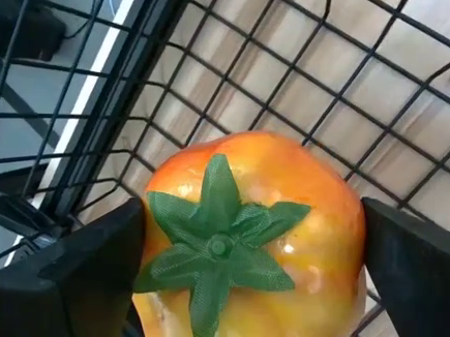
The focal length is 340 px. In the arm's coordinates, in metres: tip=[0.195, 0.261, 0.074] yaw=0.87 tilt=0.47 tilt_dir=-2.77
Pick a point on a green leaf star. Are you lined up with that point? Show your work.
Green leaf star: pixel (251, 223)
Going straight down, the gripper lands at: (253, 212)
Gap right in the image ≈ 0.007 m
Gap up in the image ≈ 0.004 m
Image right, in the arm's axes = (cos(yaw), sin(yaw)) = (cos(0.87), sin(0.87)) = (0.645, 0.764)
Image up, in the arm's axes = (-sin(yaw), cos(yaw)) = (-0.764, 0.645)
Move = gap right × image right + gap up × image up = 0.007 × (0.645, 0.764) + 0.004 × (-0.764, 0.645) = (0.001, 0.008) m
New position = tip + move = (0.195, 0.261) + (0.001, 0.008) = (0.196, 0.269) m
Distance to move = √(0.001² + 0.008²) = 0.008 m
Lined up (within 0.02 m)? 0.008 < 0.02, so yes
